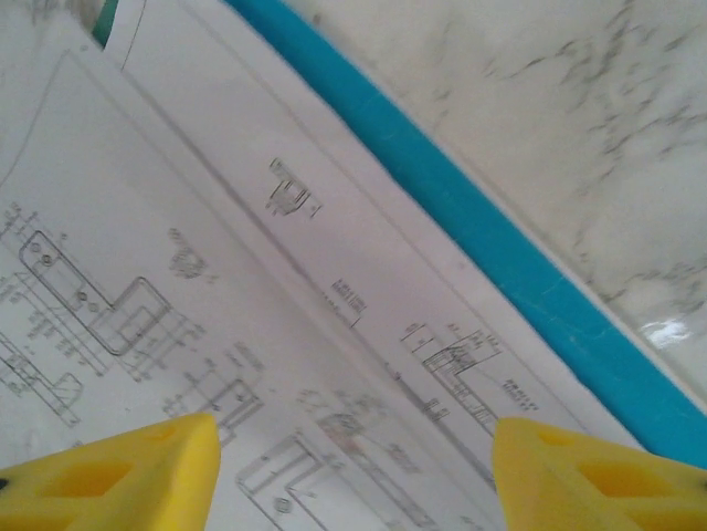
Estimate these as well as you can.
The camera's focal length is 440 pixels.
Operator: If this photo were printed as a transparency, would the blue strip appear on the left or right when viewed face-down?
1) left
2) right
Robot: 1
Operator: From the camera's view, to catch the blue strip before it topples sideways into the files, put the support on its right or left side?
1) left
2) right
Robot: 1
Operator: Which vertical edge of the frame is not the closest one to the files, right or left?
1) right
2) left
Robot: 1
